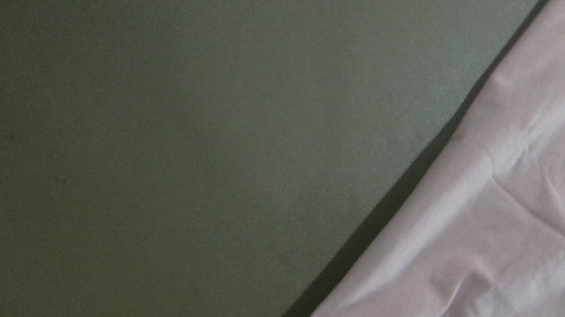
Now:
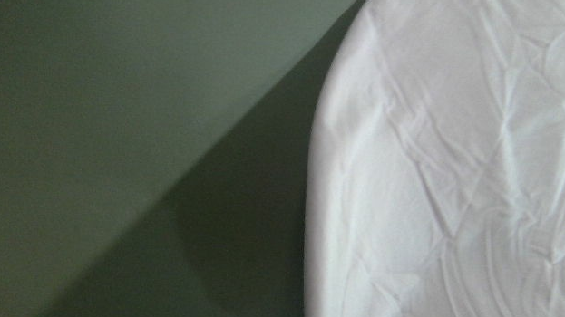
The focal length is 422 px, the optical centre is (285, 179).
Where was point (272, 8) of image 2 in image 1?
out of view
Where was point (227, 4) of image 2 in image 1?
out of view
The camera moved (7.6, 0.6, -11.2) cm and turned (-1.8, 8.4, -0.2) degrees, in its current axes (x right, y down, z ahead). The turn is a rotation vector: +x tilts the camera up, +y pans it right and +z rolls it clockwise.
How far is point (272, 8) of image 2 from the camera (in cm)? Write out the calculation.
In image 1: out of view, so can't triangulate
Depth by eye ≈ 31.8 cm
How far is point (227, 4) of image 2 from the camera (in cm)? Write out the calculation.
In image 1: out of view, so can't triangulate
Depth by eye ≈ 30.5 cm
